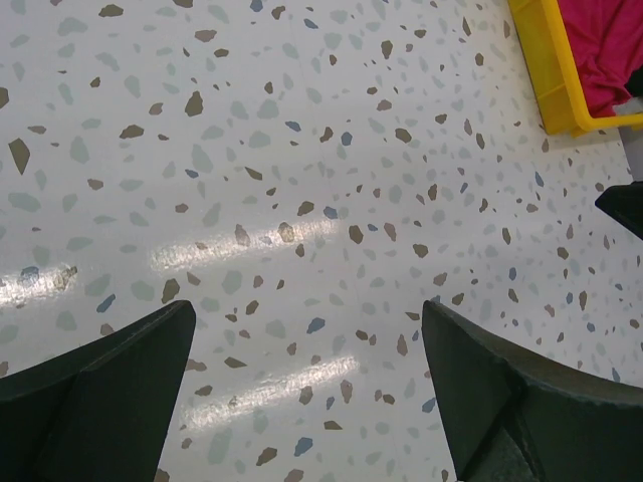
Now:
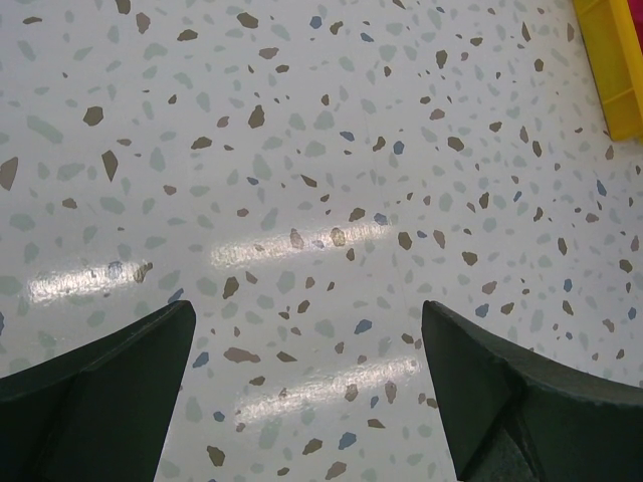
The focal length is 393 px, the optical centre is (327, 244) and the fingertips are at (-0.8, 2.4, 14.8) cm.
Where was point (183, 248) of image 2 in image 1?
[113, 249]
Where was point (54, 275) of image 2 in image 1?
out of view
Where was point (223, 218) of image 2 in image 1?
[159, 215]
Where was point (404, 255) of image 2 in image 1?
[355, 249]
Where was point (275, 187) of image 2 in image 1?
[217, 180]
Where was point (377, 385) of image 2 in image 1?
[332, 385]
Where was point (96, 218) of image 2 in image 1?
[5, 217]
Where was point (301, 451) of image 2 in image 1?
[255, 462]
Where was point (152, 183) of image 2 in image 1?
[73, 176]
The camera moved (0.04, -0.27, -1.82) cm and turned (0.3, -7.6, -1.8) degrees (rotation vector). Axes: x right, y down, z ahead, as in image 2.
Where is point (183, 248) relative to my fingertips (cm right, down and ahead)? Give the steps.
Match in image 1: (113, 249)
Lens distortion: small
With the camera's turn undone = (113, 249) rotated by (-0.3, 7.6, 1.8) degrees = (176, 245)
Parallax in x = 176 - 183 = -7 px, too small to triangulate
Estimated depth: about 33.8 cm
Right of the camera = (x - centre x) * depth / focal length = (183 - 327) * 33.8 / 393 = -12.4 cm
Down from the camera = (y - centre y) * depth / focal length = (248 - 244) * 33.8 / 393 = 0.3 cm
Offset = (right, down, depth) - fingertips = (-12.4, 0.3, 33.8) - (-0.8, 2.4, 14.8) = (-11.6, -2.1, 19.0) cm
Between the fingers? no
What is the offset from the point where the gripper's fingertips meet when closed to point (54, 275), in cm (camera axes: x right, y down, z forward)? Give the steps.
Match in image 1: out of view, so can't triangulate
Estimated depth: about 30.8 cm
Right of the camera: about -21.7 cm
Down from the camera: about 2.5 cm
Offset = (right, down, depth) - fingertips = (-21.7, 2.5, 30.8) - (-0.8, 2.4, 14.8) = (-20.9, 0.1, 16.0) cm
Between the fingers? no
